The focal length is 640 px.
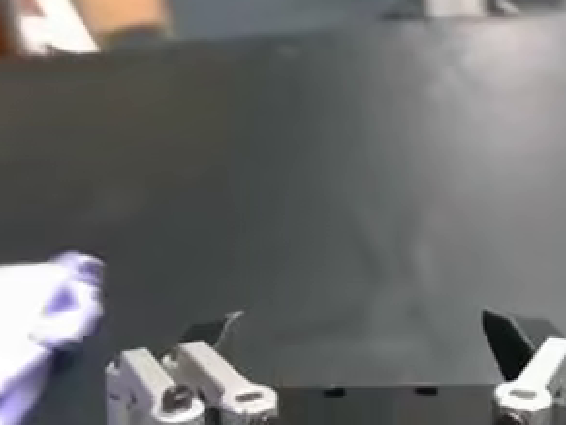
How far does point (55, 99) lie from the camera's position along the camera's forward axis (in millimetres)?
567

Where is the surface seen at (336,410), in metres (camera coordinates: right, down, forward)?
(0.013, 0.048, 0.158)

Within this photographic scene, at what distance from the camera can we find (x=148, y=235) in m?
0.393

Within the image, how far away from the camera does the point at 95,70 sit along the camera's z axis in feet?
1.968

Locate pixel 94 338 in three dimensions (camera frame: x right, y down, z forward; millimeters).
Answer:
(-94, 63, 334)

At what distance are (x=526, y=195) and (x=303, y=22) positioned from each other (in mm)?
2472

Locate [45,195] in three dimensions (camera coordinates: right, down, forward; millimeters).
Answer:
(-161, -13, 450)

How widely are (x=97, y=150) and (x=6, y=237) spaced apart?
0.098m

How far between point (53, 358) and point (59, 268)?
0.051 metres

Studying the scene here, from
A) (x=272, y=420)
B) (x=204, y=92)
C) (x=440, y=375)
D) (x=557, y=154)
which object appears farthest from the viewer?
(x=204, y=92)

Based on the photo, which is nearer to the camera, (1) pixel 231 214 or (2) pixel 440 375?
(2) pixel 440 375

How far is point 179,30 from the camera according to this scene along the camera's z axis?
286.9cm

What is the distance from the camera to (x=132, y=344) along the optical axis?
32.5cm

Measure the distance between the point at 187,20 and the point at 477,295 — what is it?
9.342ft

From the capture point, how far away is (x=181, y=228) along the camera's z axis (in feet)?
1.288

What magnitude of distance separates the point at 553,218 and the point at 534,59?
7.50 inches

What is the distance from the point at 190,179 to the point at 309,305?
15.0cm

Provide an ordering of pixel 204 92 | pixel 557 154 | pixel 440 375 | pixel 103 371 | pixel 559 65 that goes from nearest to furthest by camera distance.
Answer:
pixel 440 375 < pixel 103 371 < pixel 557 154 < pixel 559 65 < pixel 204 92

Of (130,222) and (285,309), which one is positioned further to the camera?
(130,222)

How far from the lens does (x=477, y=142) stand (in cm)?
40.5

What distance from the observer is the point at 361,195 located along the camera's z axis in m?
0.385

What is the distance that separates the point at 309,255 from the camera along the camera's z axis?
352 millimetres

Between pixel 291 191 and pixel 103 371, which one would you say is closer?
pixel 103 371
